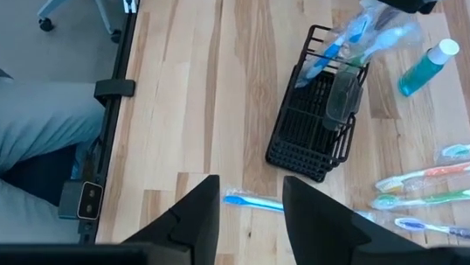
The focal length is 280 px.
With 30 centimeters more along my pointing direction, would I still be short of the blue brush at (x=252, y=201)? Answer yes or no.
No
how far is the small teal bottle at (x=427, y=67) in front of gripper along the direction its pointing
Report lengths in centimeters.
Approx. 26.4 centimeters
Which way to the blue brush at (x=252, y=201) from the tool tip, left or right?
Right
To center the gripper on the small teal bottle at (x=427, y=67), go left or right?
Right
